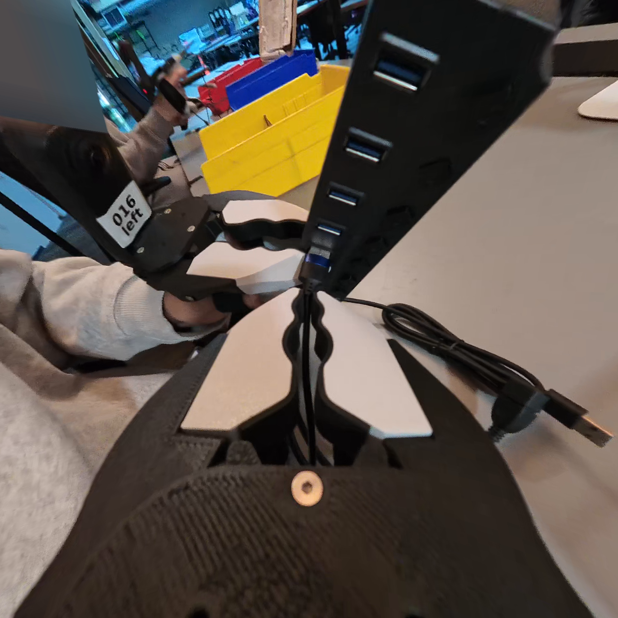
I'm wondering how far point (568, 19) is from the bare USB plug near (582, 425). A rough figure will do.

~259 centimetres

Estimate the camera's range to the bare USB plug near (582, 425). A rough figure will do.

~14 centimetres

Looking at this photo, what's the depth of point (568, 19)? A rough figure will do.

~150 centimetres

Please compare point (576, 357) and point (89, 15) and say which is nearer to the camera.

Point (576, 357)

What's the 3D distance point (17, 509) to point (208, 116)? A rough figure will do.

~153 centimetres

